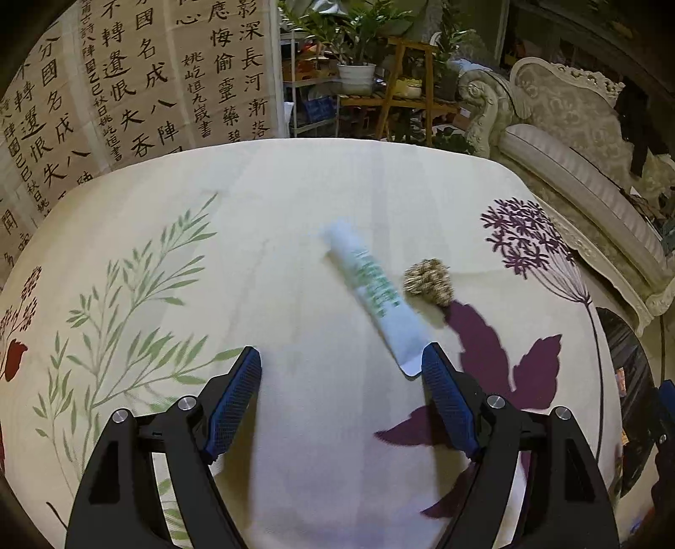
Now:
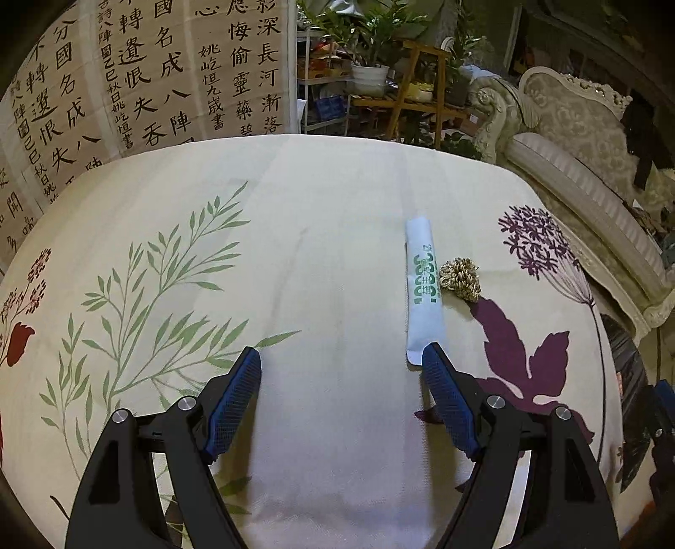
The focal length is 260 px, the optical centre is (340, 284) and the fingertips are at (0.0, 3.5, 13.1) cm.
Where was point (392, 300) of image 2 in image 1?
[358, 307]
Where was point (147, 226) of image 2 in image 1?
[124, 243]
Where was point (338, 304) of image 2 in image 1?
[298, 316]
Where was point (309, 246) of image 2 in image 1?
[273, 257]
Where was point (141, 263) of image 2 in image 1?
[117, 280]
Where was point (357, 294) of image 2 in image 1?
[319, 304]
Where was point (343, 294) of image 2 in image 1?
[306, 305]
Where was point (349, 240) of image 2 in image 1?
[315, 248]
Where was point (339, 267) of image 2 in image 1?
[304, 276]
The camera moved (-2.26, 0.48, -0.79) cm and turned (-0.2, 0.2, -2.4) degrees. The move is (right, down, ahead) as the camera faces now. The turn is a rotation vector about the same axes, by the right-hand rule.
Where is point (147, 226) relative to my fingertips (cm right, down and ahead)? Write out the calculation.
In image 1: (124, 243)
Lens distortion: too large to triangulate
Estimated depth ≈ 17.4 cm
Right of the camera ≈ -16.6 cm
Down from the camera ≈ -4.9 cm
Offset = (right, down, depth) − fingertips = (-16.6, -4.9, 17.4) − (0.0, 3.5, 13.1) = (-16.6, -8.4, 4.3) cm
Would the fingertips close on that exact spot? no
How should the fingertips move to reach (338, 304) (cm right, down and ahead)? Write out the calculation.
In image 1: (298, 316)
Lens distortion: small
Corrected for the turn = (298, 316) rotated by (0.2, -0.2, 2.4) degrees = (296, 313)
Shift in x = 296 − 338 = -42 px
Pixels from centre = 296 − 340 = -44 px
Depth = (focal length × move right − pixels from centre × move ahead) / shift = (260 × (-2.26) − (-44) × (-0.79)) / (-42) = (-587.6 − 34.76) / (-42) = -622.36 / (-42) = 14.8 cm
Right of the camera = (x − centre x) × depth / focal length = (338 − 340) × 14.8 / 260 = -0.1 cm
Down from the camera = (y − centre y) × depth / focal length = (304 − 284) × 14.8 / 260 = 1.1 cm
Offset = (right, down, depth) − fingertips = (-0.1, 1.1, 14.8) − (0.0, 3.5, 13.1) = (-0.1, -2.4, 1.7) cm
Would the fingertips close on that exact spot? no
